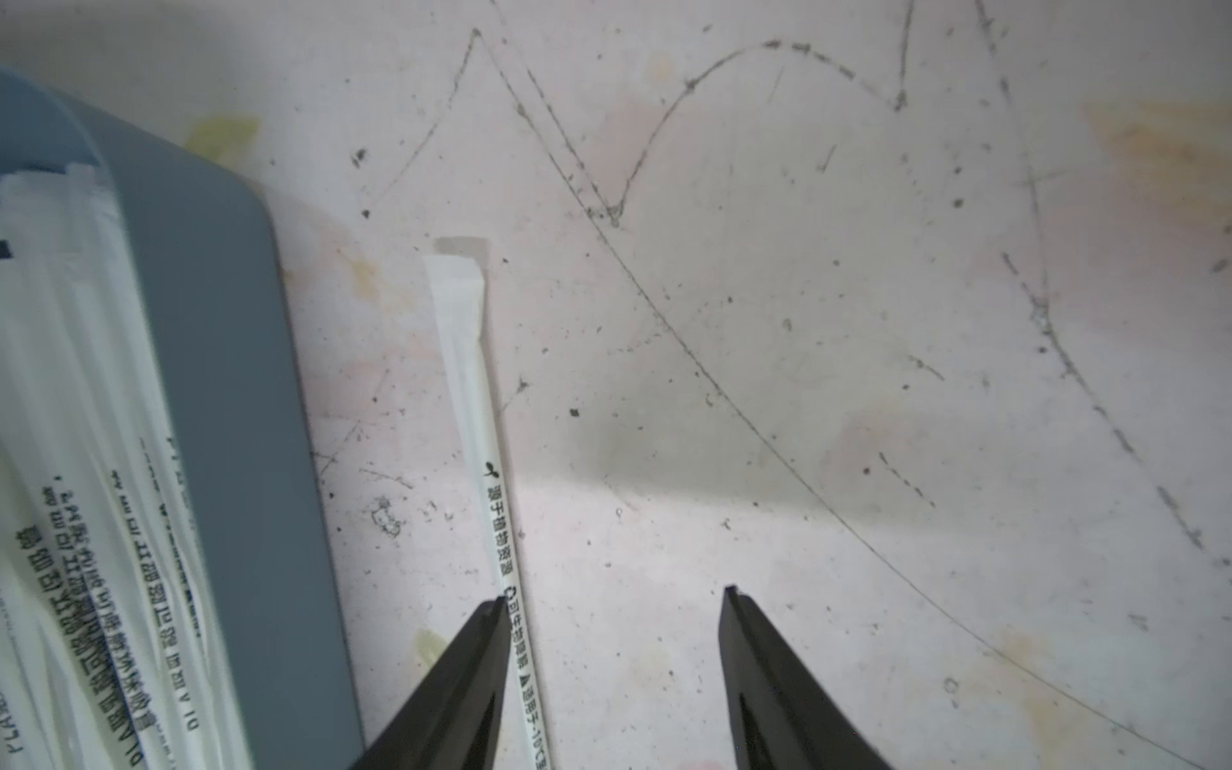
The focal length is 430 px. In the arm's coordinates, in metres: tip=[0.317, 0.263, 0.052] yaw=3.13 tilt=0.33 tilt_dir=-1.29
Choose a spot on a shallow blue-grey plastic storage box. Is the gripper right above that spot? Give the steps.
Shallow blue-grey plastic storage box: at (194, 217)
Where the gripper would land: (623, 536)
Error right in the image ≈ -0.105 m
Error up in the image ≈ 0.085 m
Image right, in the arm's axes = (cos(yaw), sin(yaw)) = (cos(3.13), sin(3.13)) = (-1.000, 0.012)
Image up, in the arm's axes = (-sin(yaw), cos(yaw)) = (-0.012, -1.000)
Move = error right × image right + error up × image up = -0.105 × (-1.000, 0.012) + 0.085 × (-0.012, -1.000) = (0.104, -0.086) m
Target = tip + move = (0.317, 0.263) + (0.104, -0.086) = (0.421, 0.177) m
Length of the move = √(0.104² + (-0.086)²) = 0.135 m
Lined up (within 0.02 m)? 0.135 ≥ 0.02, so no
